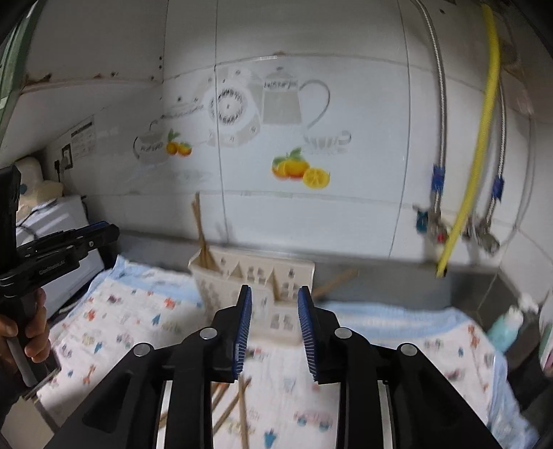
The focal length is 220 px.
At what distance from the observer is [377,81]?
27.1 cm

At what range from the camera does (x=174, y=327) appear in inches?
14.68

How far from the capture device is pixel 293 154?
356mm

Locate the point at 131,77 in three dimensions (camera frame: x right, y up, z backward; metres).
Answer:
(-0.249, 0.262, -0.261)

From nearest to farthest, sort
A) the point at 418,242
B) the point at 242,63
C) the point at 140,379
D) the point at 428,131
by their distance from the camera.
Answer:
the point at 140,379 → the point at 428,131 → the point at 242,63 → the point at 418,242

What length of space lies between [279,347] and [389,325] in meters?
0.224

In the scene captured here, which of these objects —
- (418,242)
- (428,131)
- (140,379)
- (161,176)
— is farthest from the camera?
(161,176)

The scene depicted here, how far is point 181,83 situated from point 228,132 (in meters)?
0.149

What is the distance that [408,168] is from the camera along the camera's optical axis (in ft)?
1.037

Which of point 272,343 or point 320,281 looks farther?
point 320,281

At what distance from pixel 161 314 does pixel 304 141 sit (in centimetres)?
44.0

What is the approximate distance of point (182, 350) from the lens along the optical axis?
6.4 cm

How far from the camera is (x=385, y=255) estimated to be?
390mm

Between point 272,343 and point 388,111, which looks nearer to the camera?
point 388,111

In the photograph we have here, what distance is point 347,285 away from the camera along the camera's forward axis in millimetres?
410

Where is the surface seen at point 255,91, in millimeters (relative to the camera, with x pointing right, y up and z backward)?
(-34, 225, -323)

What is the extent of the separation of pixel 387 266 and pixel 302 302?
0.333 meters

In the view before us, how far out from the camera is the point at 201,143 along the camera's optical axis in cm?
38.2

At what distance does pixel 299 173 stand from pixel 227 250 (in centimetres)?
18.0

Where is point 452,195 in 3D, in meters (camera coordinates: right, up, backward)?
(0.317, 0.057, -0.304)

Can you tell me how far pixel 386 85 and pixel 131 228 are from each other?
0.672 m

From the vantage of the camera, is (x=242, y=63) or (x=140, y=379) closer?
(x=140, y=379)

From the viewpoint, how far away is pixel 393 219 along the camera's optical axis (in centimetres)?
35.9
